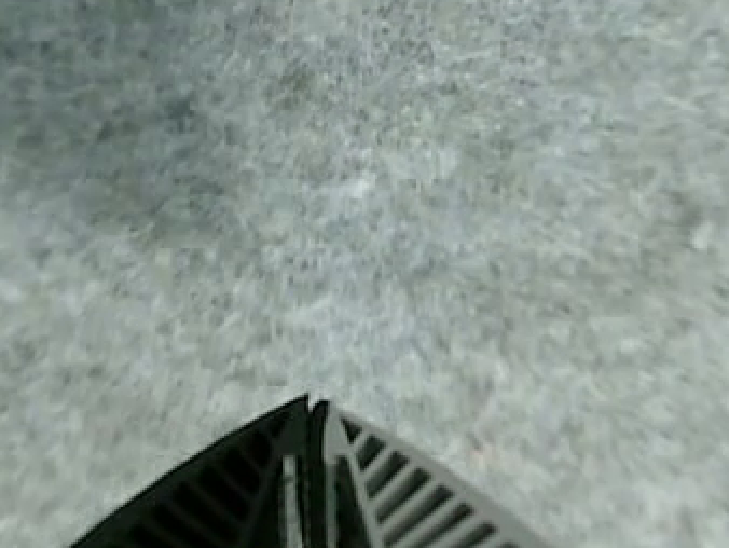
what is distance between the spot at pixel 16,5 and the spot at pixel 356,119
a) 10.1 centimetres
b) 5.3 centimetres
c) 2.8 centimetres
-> b) 5.3 centimetres
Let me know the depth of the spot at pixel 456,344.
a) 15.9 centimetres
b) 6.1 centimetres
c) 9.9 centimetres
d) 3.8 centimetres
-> a) 15.9 centimetres
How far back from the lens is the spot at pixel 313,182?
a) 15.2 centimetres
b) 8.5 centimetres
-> a) 15.2 centimetres
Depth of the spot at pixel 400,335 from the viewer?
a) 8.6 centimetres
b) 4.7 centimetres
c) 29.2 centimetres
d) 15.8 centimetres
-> d) 15.8 centimetres
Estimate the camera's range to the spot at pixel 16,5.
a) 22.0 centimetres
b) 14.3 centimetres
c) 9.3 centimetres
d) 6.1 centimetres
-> b) 14.3 centimetres
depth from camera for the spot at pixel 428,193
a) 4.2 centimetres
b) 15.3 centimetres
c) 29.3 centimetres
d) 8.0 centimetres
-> b) 15.3 centimetres
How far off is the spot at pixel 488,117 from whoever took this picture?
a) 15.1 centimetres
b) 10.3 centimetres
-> a) 15.1 centimetres
